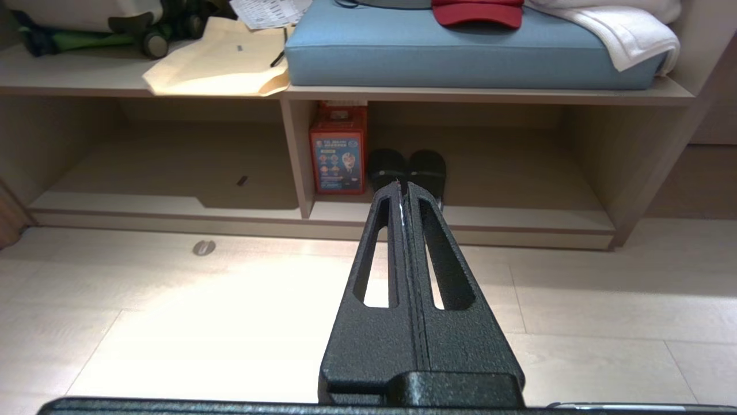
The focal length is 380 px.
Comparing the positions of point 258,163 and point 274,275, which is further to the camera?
point 258,163

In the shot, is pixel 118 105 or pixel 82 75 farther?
pixel 118 105

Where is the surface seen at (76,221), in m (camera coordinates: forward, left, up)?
(1.047, 0.827, -0.029)

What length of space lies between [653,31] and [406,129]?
0.732 m

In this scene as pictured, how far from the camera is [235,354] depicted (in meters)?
0.783

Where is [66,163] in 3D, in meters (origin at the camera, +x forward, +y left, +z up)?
(1.141, 0.934, 0.146)

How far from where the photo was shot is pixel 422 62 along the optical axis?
713mm

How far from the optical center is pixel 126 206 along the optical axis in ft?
3.388

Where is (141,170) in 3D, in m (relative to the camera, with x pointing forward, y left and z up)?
(1.147, 0.704, 0.125)

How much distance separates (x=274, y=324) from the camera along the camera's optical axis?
0.836 meters

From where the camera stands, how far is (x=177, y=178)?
1.116m

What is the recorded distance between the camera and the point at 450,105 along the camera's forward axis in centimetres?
125.2

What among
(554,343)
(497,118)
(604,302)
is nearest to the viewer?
(554,343)

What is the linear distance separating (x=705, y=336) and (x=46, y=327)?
57.11 inches

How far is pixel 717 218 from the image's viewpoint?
3.464ft

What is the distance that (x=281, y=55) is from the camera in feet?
2.775

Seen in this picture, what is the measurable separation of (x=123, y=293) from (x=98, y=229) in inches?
11.08

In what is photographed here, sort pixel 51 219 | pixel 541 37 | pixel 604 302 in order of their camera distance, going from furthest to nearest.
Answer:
pixel 51 219 > pixel 604 302 > pixel 541 37

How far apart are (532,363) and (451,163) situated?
60.7cm

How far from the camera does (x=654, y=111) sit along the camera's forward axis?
0.806 meters

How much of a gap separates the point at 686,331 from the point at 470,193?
0.566 m

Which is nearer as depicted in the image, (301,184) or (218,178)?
(301,184)

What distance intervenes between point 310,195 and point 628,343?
80.2cm
